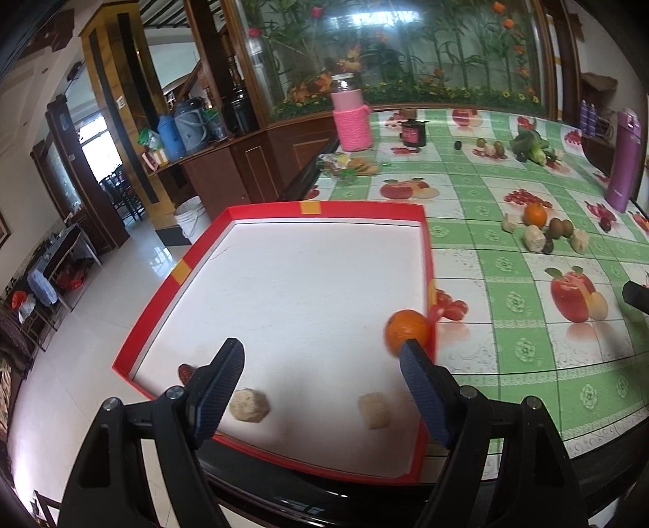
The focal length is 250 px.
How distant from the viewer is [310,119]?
119.4cm

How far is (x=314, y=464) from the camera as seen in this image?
0.125m

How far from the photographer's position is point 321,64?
39.75 inches

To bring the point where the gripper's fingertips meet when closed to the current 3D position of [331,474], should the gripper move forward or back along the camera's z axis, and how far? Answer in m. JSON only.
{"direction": "back", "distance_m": 0.026}

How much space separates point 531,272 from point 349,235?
207mm

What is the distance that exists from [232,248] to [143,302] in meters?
1.803

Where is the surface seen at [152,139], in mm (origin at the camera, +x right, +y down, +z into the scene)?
(-1213, -962, 1291)

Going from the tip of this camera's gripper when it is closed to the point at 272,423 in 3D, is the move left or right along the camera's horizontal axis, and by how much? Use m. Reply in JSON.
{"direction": "left", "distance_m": 0.034}

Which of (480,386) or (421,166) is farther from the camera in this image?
(421,166)

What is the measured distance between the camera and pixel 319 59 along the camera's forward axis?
995 millimetres

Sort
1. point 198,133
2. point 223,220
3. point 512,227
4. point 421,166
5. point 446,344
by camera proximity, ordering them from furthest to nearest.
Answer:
point 198,133
point 421,166
point 223,220
point 512,227
point 446,344

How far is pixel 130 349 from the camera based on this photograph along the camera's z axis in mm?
184

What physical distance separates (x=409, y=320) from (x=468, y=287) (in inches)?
3.57

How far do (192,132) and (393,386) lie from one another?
1646mm

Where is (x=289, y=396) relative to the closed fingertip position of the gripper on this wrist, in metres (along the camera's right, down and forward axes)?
(-0.023, 0.051, 0.031)

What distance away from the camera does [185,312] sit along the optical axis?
23.5cm

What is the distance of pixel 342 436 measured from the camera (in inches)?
5.37

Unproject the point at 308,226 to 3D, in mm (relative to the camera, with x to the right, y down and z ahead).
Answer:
(-17, -59, 305)

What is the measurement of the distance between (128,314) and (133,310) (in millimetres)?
58

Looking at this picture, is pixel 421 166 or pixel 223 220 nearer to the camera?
pixel 223 220

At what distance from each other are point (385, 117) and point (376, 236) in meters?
0.519

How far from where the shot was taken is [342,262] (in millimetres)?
250

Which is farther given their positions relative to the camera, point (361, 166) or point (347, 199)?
point (361, 166)

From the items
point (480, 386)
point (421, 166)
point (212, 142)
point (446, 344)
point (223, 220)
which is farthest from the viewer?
point (212, 142)

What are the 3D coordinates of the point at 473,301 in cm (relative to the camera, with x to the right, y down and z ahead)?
(13.2, 2.4, 19.0)

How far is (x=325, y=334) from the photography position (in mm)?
194

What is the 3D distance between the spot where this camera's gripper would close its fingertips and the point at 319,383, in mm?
55
